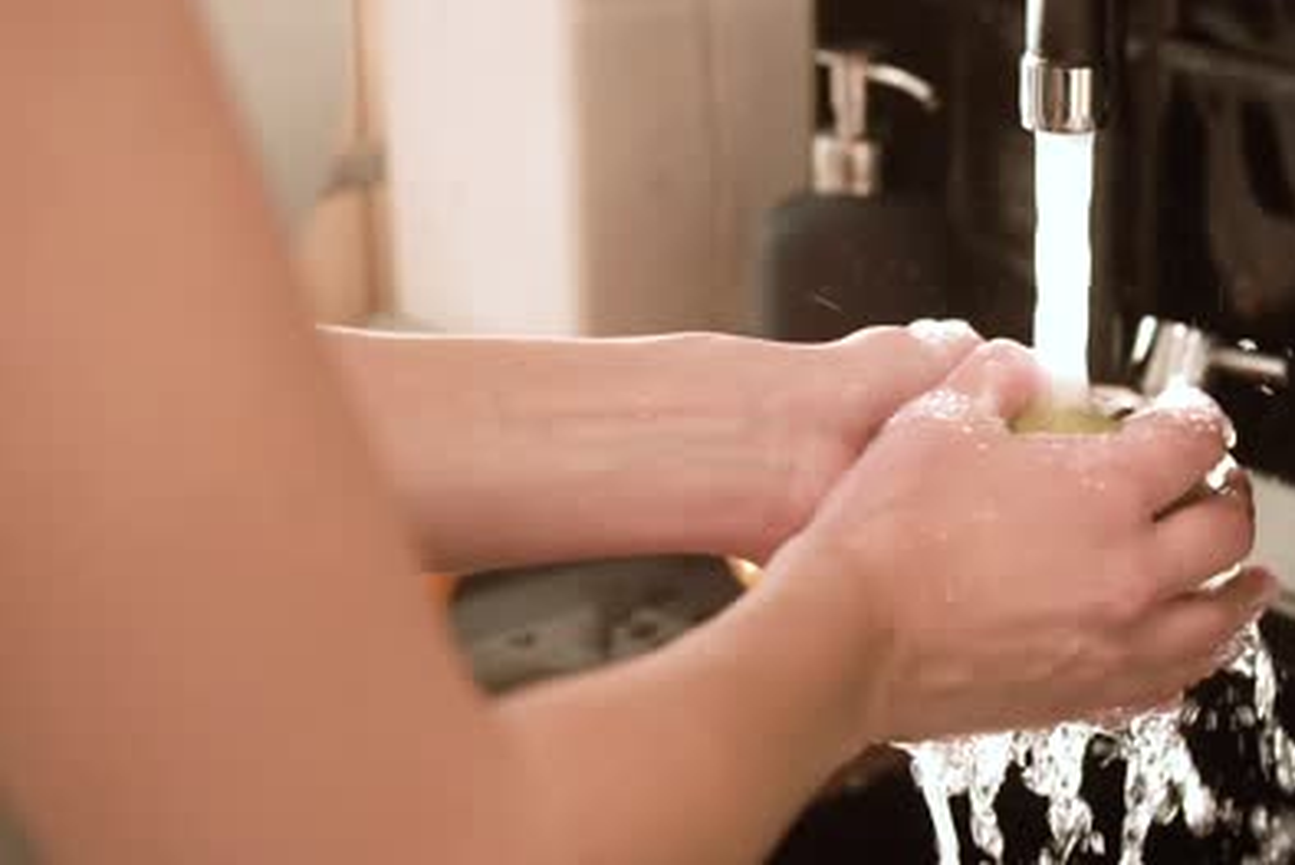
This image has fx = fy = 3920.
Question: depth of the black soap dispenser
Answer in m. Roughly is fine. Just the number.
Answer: 1.8

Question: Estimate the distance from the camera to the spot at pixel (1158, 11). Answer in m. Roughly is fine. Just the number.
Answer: 1.6

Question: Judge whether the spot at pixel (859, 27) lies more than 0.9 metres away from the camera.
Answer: yes

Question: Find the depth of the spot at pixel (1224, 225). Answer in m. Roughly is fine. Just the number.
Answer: 1.6

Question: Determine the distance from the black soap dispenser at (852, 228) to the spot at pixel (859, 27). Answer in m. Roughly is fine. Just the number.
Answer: 0.1

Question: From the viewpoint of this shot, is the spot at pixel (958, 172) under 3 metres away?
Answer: yes

